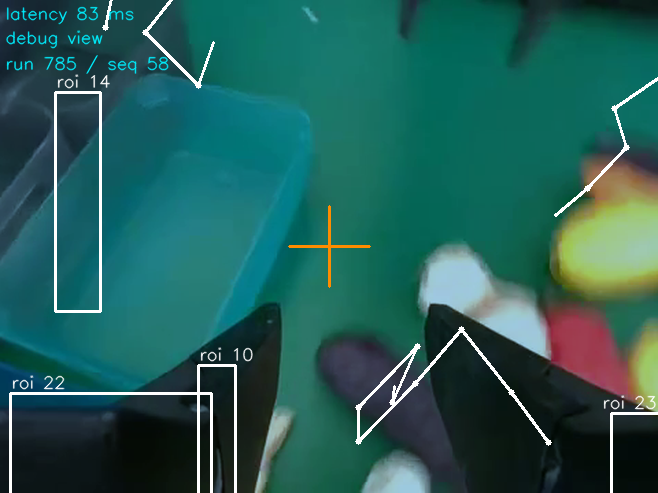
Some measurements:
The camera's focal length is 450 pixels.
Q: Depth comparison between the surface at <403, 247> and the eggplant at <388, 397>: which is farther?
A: surface at <403, 247>
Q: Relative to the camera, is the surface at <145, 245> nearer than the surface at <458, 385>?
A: No.
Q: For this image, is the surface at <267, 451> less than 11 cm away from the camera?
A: No.
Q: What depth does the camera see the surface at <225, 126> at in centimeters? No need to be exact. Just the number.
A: 30
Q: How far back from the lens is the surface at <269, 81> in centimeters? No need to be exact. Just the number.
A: 38
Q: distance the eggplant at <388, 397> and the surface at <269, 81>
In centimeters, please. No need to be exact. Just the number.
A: 28
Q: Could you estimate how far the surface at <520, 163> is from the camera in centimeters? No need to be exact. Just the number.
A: 34
